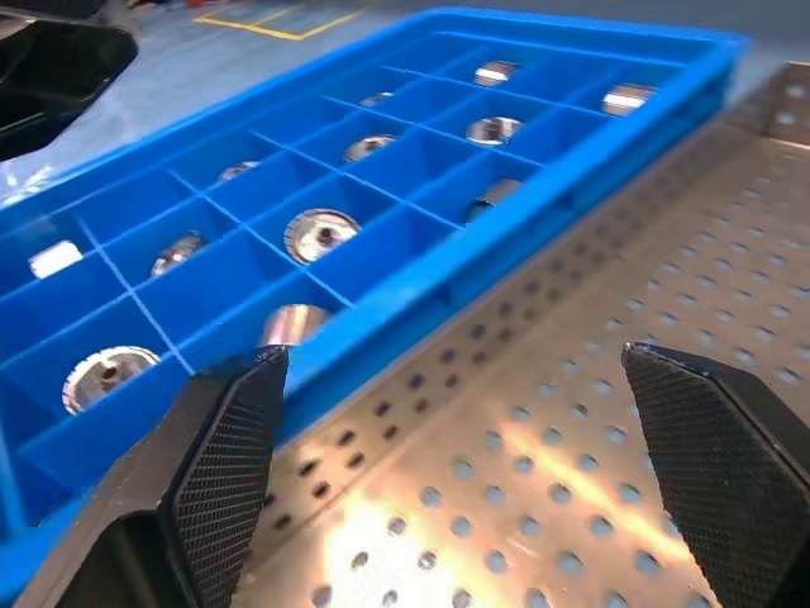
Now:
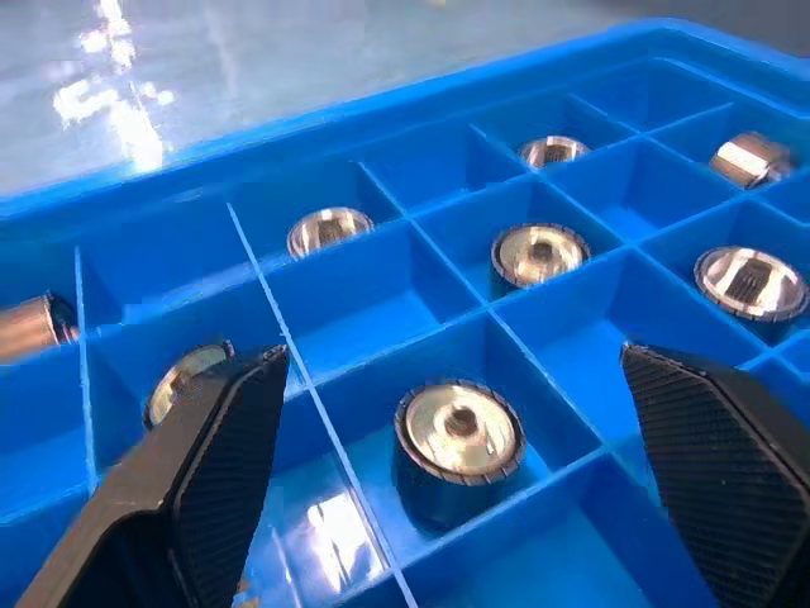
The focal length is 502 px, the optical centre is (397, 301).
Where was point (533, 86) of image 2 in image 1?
[358, 63]
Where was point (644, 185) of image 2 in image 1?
[439, 104]
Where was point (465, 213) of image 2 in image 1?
[326, 138]
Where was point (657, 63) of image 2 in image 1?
[437, 35]
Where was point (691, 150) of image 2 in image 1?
[466, 79]
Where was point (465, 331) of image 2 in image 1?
[330, 184]
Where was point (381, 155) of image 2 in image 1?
[270, 123]
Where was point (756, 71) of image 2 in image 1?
[486, 24]
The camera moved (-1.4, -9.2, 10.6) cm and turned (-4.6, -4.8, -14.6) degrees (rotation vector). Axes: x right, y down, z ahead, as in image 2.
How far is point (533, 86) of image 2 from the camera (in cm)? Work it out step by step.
In image 1: (358, 63)
Lens distortion: small
Corrected for the turn = (358, 63) rotated by (4.6, 4.8, 14.6) degrees = (468, 15)
Shift in y = 15 - 86 = -71 px
Pixels from centre = 15 - 301 = -286 px
Depth = (focal length × move down - pixels from centre × move ahead) / shift = (502 × (-9.2) - (-286) × 10.6) / (-71) = (-4618.4 - (-3031.6)) / (-71) = -1586.8 / (-71) = 22.3 cm
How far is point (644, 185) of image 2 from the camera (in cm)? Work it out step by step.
In image 1: (439, 104)
Lens distortion: small
Corrected for the turn = (439, 104) rotated by (4.6, 4.8, 14.6) degrees = (540, 76)
Shift in y = 76 - 185 = -109 px
Pixels from centre = 76 - 301 = -225 px
Depth = (focal length × move down - pixels from centre × move ahead) / shift = (502 × (-9.2) - (-225) × 10.6) / (-109) = (-4618.4 - (-2385)) / (-109) = -2233.4 / (-109) = 20.5 cm
